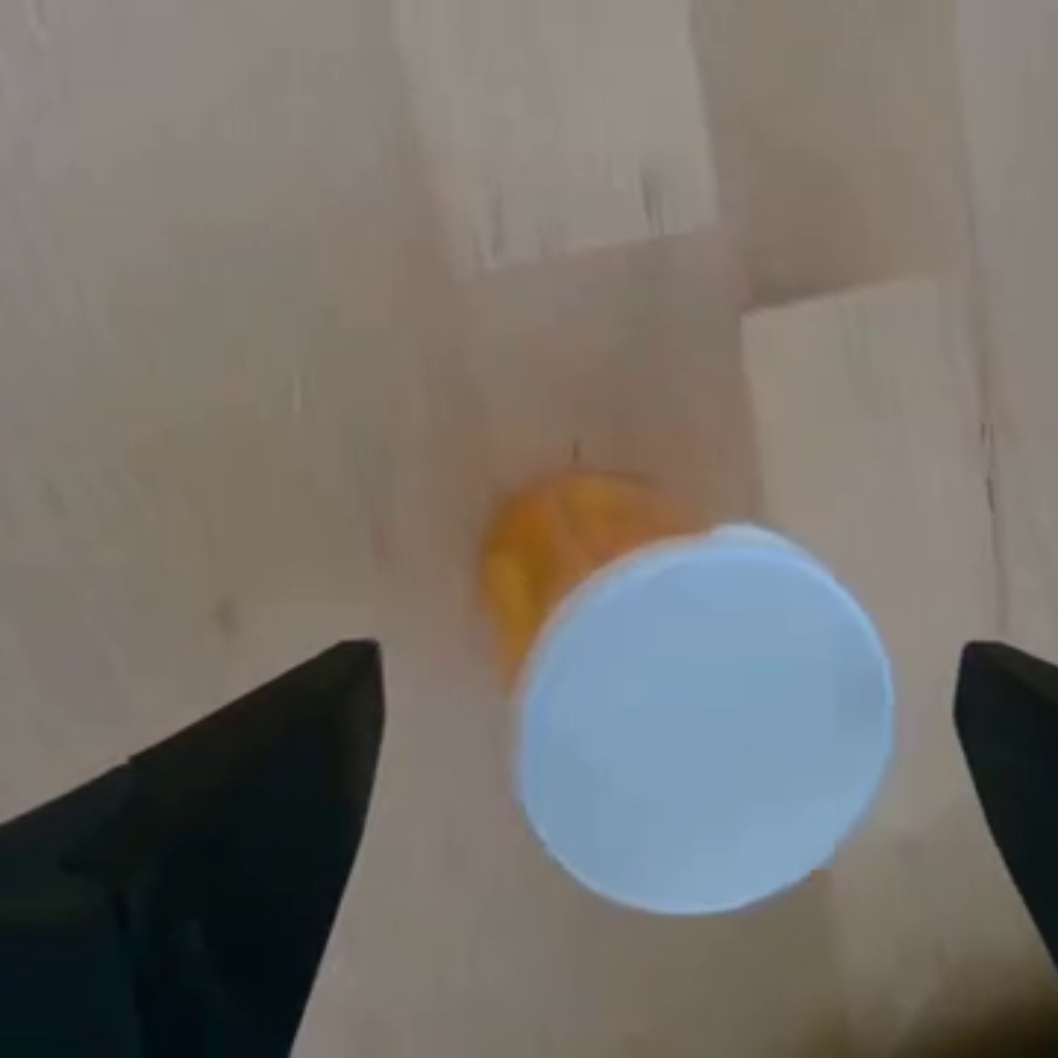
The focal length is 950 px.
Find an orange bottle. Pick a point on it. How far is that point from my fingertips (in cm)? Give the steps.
Where the fingertips would meet: at (695, 685), depth ≈ 10.9 cm
Orange bottle: at (674, 692), depth ≈ 10.1 cm
Forward = object depth - fingertip depth = 10.1 - 10.9 = -0.8 cm
Right of the fingertips ≈ -0.3 cm
Down from the fingertips ≈ -0.1 cm
Distance = √(forward² + right² + down²) = √((-0.8)² + (-0.3)² + (-0.1)²) = 0.9 cm
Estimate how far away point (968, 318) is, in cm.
17.1
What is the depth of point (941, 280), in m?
0.169
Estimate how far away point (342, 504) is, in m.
0.155
